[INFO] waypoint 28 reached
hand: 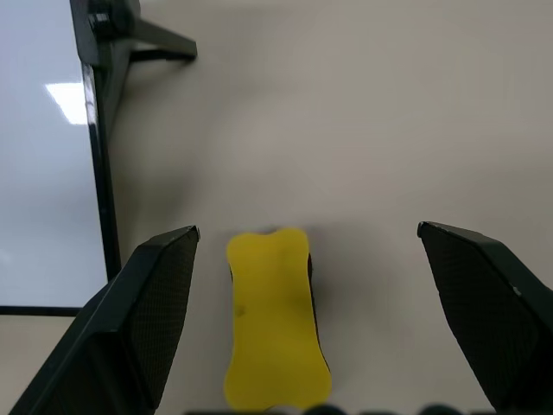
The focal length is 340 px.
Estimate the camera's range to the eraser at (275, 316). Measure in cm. 13.9 cm
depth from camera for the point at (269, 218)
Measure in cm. 16.9 cm
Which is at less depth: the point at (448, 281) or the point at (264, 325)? The point at (448, 281)
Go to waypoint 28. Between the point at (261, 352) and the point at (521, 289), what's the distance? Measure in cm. 9.6 cm
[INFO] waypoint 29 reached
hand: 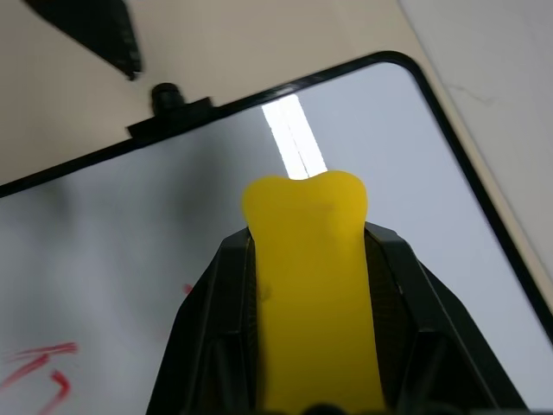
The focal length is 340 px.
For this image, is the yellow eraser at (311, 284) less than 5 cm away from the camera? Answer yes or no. No
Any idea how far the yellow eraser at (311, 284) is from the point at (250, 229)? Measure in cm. 2.2 cm
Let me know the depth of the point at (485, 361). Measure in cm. 5.8 cm
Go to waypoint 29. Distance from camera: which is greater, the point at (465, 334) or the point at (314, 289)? The point at (314, 289)
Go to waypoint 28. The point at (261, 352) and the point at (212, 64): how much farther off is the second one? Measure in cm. 4.7 cm
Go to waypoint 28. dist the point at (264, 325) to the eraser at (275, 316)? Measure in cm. 0.6 cm
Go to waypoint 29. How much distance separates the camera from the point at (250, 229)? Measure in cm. 9.1 cm
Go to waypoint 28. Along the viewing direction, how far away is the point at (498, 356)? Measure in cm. 6.7 cm
